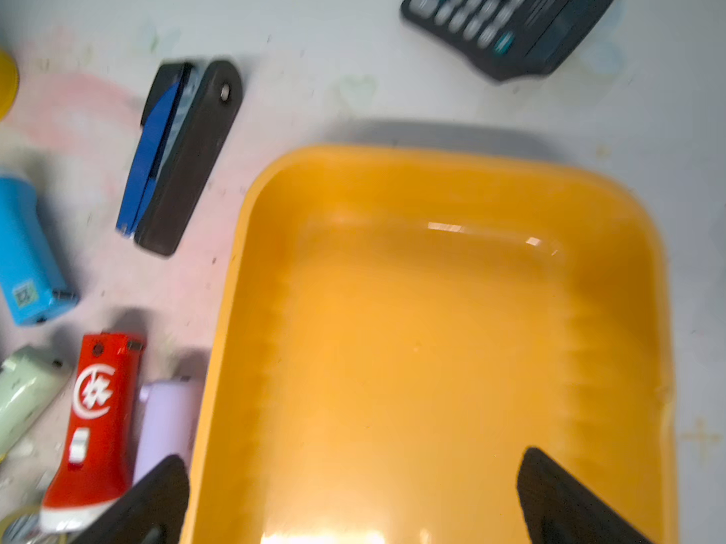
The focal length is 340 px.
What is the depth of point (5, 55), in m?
0.320
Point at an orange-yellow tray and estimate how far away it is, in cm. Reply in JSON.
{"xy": [445, 327], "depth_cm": 25.8}
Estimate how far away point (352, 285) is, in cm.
26.7
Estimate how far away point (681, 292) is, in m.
0.255
